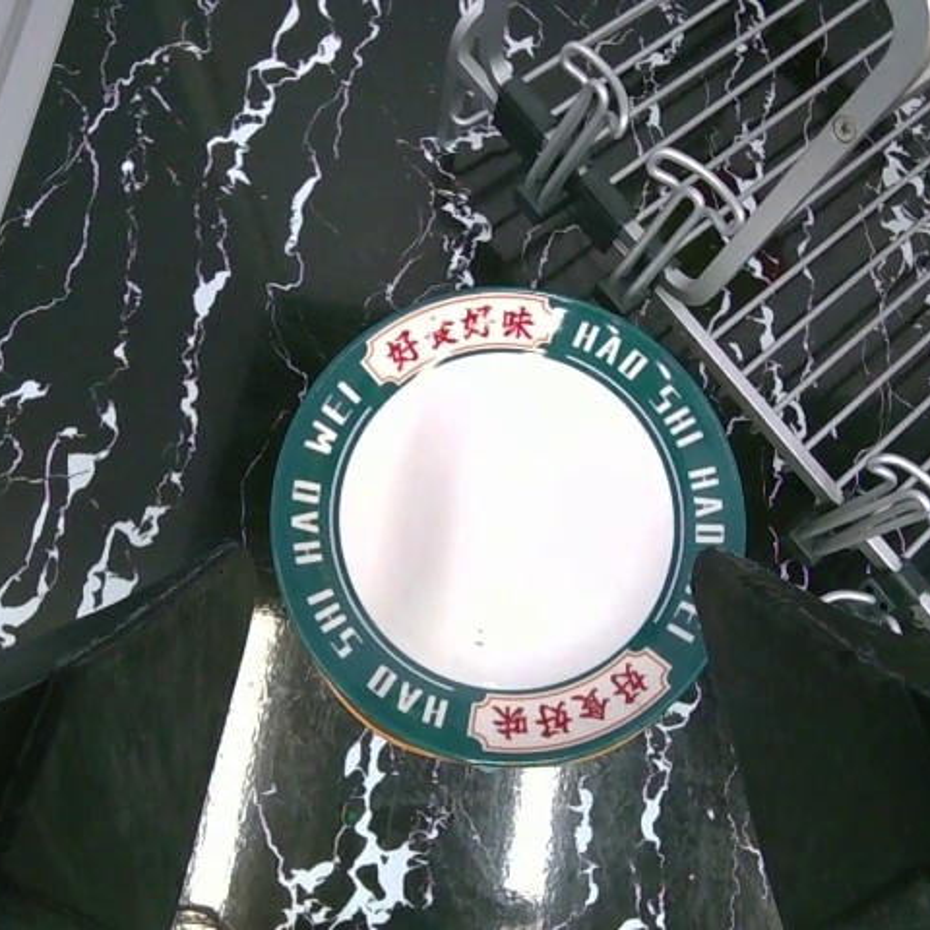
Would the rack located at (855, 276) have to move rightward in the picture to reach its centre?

no

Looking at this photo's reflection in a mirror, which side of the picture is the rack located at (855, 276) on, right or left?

left

